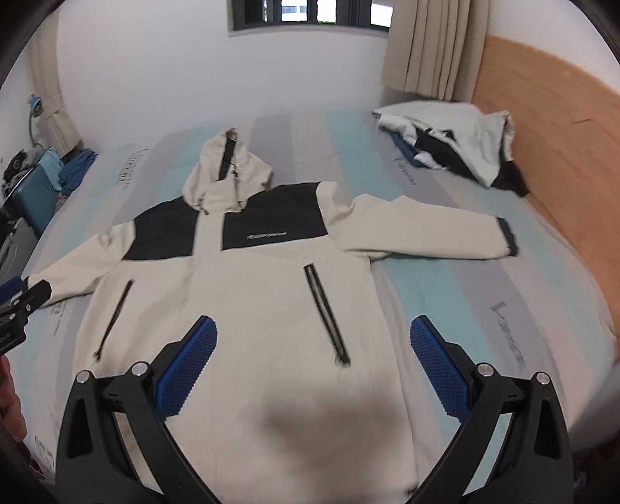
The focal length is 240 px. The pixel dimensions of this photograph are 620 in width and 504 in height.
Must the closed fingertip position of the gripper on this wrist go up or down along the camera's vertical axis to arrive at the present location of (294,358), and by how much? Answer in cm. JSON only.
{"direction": "down", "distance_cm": 11.2}

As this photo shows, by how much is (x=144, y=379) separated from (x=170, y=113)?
45.44 inches

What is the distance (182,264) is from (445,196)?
2.204 feet

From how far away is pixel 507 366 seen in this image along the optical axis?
0.888ft

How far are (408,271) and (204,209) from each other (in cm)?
46.3

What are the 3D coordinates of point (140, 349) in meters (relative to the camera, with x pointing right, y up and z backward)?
(-0.296, -0.162, -0.294)

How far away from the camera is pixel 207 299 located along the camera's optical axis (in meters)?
0.370

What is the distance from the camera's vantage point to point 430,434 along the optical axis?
8.93 inches

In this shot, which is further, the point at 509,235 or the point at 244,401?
the point at 509,235

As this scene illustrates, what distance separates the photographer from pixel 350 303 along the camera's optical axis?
36.8 centimetres

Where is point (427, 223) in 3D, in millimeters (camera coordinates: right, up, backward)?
(238, 63, -476)

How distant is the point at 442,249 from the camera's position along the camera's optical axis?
0.431m

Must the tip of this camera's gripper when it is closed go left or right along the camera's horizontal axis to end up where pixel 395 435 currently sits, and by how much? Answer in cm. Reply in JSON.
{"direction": "right", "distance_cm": 10.2}

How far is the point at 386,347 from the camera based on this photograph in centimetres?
31.8

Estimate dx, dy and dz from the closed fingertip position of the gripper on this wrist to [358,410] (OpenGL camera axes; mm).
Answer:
(53, -171, -133)

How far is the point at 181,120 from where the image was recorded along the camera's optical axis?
2.704 ft

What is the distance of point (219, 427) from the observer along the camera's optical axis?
0.235 metres

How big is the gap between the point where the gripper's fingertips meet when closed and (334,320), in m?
0.233

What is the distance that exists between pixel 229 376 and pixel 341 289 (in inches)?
8.71

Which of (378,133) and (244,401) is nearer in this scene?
(244,401)

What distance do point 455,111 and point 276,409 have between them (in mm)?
1076

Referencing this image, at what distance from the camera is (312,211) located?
1.591ft

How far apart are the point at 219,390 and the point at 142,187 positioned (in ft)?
2.327

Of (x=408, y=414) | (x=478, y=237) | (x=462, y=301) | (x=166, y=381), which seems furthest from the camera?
(x=478, y=237)

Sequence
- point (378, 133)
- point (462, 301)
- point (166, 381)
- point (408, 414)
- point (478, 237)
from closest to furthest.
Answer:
point (166, 381) < point (408, 414) < point (462, 301) < point (478, 237) < point (378, 133)

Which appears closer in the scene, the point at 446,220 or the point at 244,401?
the point at 244,401

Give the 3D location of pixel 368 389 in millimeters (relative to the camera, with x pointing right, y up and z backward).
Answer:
(70, -185, -281)
